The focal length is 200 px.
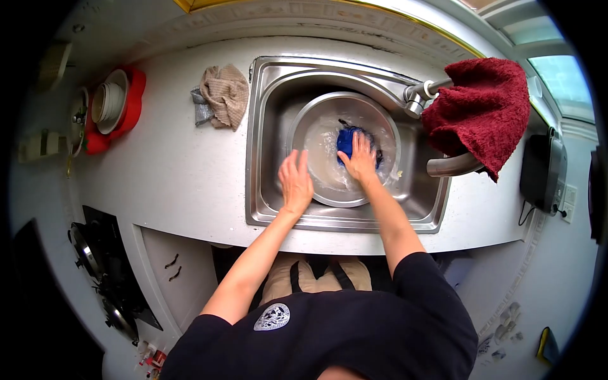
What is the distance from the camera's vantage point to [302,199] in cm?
46.2

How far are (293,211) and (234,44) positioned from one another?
46.1 cm

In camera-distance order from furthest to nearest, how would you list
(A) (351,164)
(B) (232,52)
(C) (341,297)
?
(A) (351,164)
(B) (232,52)
(C) (341,297)

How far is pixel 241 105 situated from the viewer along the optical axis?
0.410 metres

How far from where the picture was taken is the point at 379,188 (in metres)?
0.464

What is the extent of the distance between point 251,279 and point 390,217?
302 mm

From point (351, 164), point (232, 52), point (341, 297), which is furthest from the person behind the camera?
point (351, 164)

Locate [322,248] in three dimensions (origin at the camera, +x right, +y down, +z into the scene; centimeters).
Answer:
(4.1, 14.8, 51.4)

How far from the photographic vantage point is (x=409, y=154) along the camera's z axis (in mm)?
615

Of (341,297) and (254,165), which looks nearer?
(341,297)

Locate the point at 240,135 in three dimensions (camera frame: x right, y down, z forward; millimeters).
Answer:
(-159, -141, 437)

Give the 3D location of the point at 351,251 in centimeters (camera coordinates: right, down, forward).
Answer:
(12.2, 16.0, 51.7)

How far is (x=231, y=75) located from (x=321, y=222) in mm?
441

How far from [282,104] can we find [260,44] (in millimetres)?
210

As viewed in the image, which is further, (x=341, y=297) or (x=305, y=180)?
(x=305, y=180)

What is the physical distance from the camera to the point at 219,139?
43.7 cm

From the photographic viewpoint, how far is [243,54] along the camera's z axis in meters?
0.382

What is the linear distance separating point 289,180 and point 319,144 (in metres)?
0.201

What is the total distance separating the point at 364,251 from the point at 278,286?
271 mm

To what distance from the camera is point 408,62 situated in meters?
0.384

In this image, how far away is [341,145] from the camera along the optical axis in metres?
0.597

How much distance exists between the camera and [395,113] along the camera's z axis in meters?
0.525
